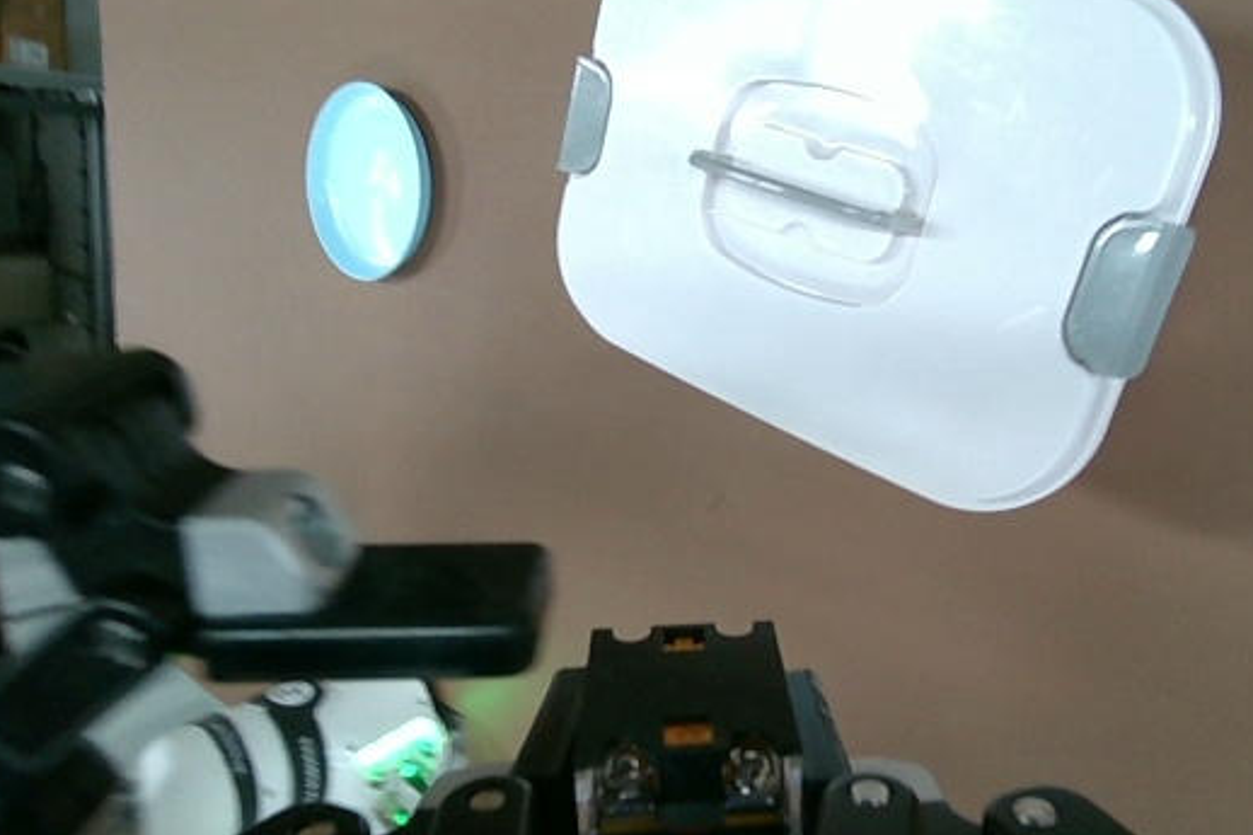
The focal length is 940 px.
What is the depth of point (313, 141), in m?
0.926
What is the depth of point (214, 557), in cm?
20.4
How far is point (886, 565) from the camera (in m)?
0.631
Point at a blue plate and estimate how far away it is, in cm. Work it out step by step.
Location: (366, 165)
Opposite edges: (368, 83), (368, 279)
Span in pixels = 279 - 83 = 196 px
True span ≈ 18.4 cm
Depth = focal length × true span / span in pixels = 940 × 18.4 / 196 = 88.2 cm
